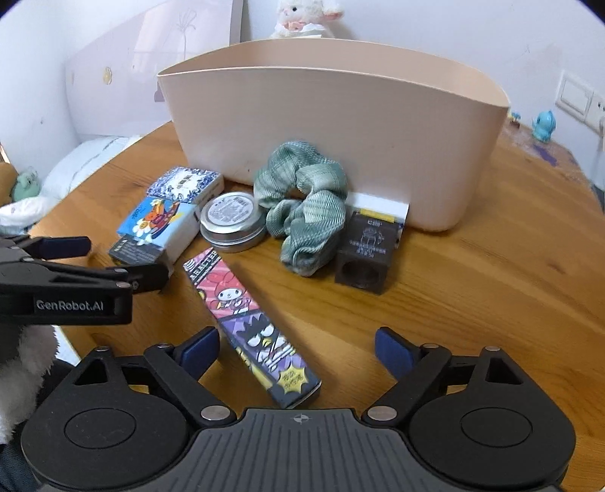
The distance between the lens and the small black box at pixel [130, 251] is 18.1 cm.
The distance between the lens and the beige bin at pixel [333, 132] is 16.5 cm.
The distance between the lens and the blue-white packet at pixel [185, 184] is 23.1 cm.
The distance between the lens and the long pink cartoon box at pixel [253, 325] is 14.4 cm.
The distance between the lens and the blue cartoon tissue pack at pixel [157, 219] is 20.3 cm.
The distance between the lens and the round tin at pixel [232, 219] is 20.1 cm.
